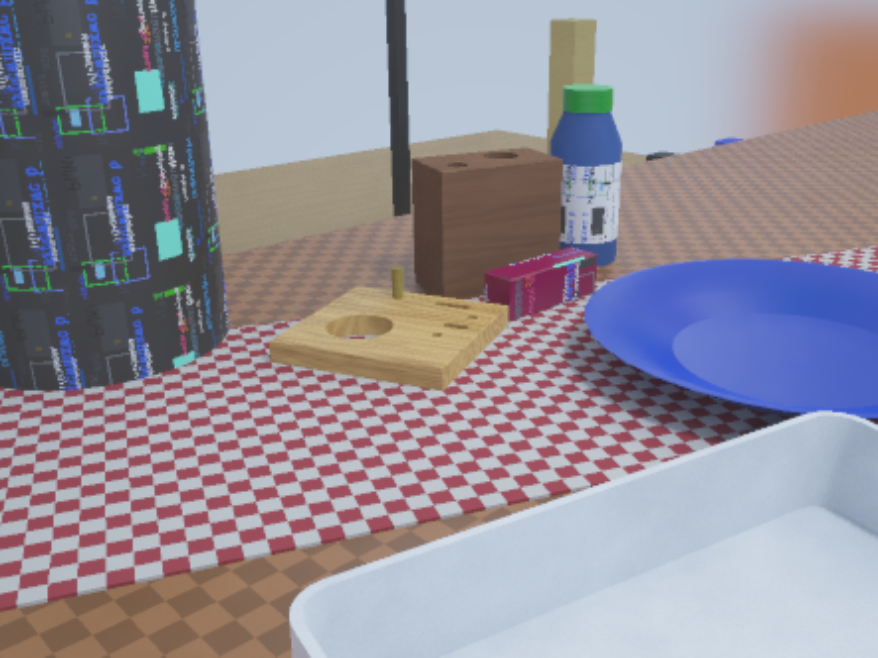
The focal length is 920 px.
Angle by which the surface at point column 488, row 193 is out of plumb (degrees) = 0
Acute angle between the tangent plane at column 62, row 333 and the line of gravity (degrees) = 0
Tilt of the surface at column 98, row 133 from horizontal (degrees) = 90
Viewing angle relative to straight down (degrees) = 69
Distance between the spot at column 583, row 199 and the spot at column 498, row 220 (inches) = 3
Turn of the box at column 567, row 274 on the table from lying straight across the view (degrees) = 40
